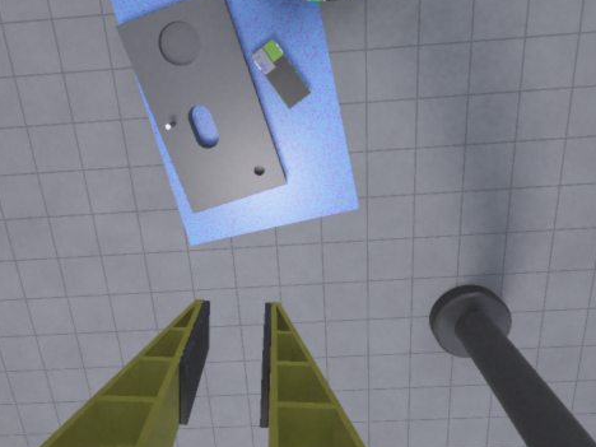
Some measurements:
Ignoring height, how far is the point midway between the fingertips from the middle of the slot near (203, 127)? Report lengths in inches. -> 3
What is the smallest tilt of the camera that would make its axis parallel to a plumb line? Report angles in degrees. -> 22
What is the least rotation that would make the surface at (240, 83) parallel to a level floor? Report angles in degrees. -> 0
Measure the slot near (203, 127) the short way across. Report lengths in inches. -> 1
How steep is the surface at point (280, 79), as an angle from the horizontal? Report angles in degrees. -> 0
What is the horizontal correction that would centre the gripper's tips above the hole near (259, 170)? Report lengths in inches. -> 1
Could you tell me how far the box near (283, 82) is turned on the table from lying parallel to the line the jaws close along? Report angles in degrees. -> 51
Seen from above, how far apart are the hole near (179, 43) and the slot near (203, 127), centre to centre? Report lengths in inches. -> 3
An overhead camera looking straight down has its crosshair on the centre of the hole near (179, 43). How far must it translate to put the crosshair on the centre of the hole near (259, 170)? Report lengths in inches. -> 6
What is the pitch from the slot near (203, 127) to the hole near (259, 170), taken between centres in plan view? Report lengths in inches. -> 3
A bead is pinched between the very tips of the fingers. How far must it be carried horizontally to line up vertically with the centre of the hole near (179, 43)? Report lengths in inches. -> 5
